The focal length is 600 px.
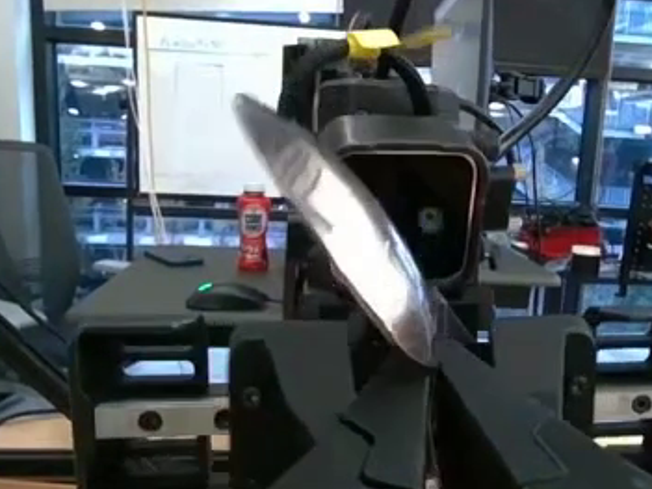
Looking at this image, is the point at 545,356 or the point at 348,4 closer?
the point at 545,356

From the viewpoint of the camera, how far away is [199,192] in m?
3.140

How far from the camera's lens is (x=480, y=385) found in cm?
8.2

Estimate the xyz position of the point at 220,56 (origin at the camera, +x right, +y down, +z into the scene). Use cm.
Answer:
(-51.5, -92.6, 305.9)

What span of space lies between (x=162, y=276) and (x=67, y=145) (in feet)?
7.973

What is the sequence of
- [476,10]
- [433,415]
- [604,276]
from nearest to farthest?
[433,415]
[476,10]
[604,276]

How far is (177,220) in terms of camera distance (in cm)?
316.0

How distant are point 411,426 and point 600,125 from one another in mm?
3752

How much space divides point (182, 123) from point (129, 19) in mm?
597

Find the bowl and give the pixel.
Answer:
(324, 209)

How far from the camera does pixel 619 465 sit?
0.197ft

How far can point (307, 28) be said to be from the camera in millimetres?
3165

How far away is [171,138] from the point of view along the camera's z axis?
10.189 feet

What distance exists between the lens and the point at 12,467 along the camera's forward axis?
587 mm

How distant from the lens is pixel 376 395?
0.264 feet

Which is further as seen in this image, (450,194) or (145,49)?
(145,49)

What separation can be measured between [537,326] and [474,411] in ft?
0.294

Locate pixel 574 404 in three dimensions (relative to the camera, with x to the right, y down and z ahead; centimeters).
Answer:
(6.8, 4.3, 15.7)
